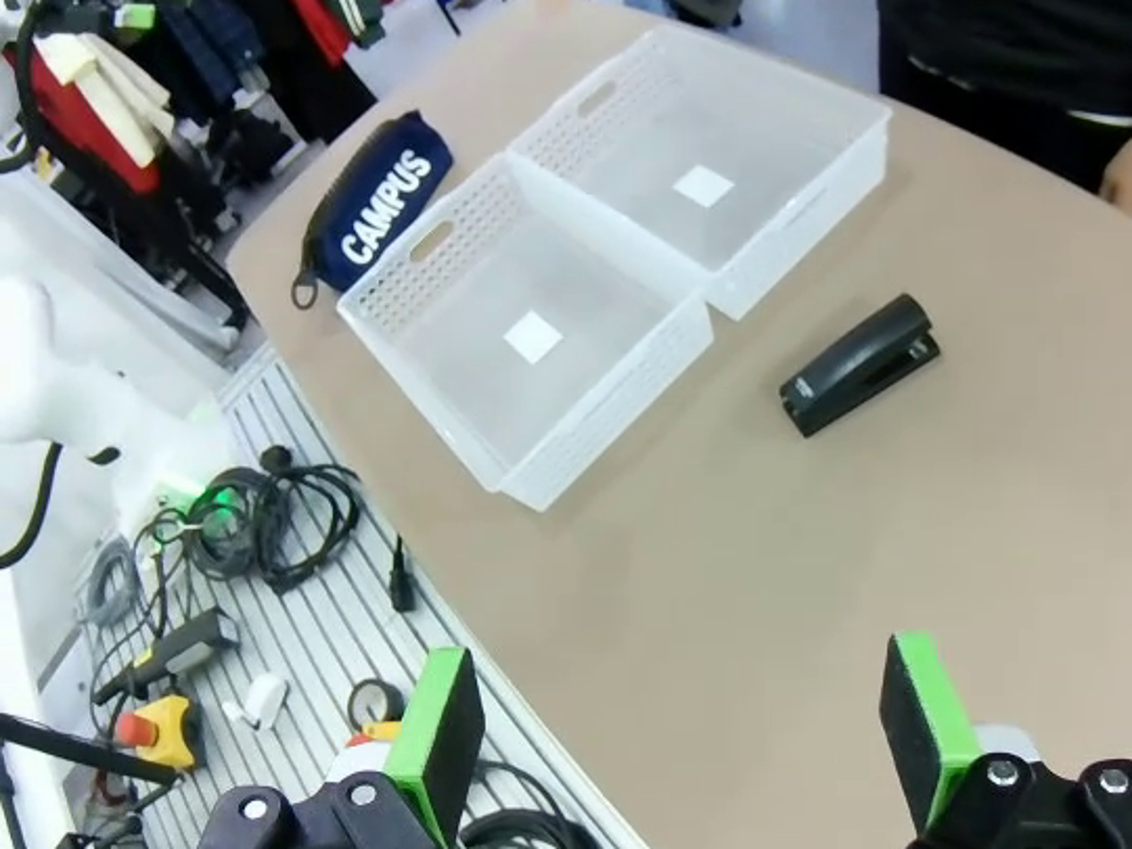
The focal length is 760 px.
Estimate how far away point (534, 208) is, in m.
0.698
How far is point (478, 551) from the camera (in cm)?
57.2
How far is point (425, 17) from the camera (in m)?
2.910
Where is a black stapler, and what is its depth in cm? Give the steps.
Position in the image: (890, 343)
Edges: (787, 413), (928, 319)
Size in the image = √((928 − 787)² + (413 − 319)²) = 169 px
Real size ≈ 11.6 cm
Distance = focal length × real size ÷ size in the image = 760 × 11.6 ÷ 169 = 52.2 cm
